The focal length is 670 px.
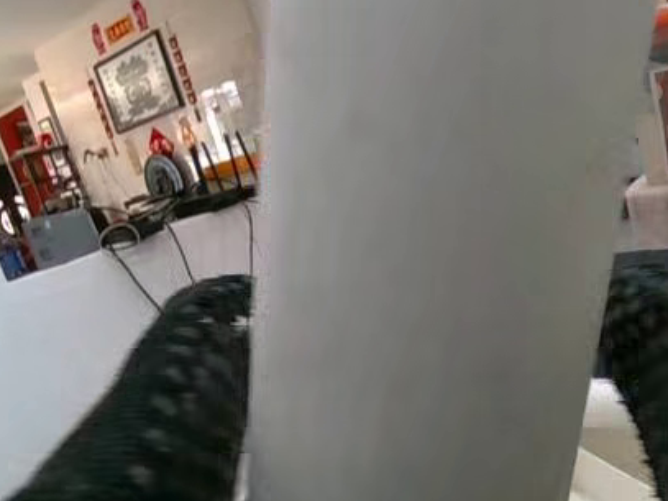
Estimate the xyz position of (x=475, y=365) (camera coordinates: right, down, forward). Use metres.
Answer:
(0.013, 0.011, 0.062)

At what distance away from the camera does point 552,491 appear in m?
0.071

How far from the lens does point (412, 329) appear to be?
0.201ft

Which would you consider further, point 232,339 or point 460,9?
point 232,339

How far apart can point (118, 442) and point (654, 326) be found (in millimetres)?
61

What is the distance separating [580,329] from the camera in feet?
0.213

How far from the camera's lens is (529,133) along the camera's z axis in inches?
2.36

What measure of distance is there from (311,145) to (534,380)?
0.102ft

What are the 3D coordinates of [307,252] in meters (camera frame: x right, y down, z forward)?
(-0.002, 0.000, 0.062)

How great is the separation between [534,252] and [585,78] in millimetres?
17

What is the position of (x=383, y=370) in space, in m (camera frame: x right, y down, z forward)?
(0.005, 0.011, 0.062)

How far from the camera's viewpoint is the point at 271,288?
0.065 m

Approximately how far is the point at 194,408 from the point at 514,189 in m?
0.039

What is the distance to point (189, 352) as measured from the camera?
7.4cm

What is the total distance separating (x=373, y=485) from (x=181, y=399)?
0.83 inches

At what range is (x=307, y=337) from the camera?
0.063 metres

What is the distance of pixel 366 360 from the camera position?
6.2 cm

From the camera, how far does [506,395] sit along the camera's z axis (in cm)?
6.3
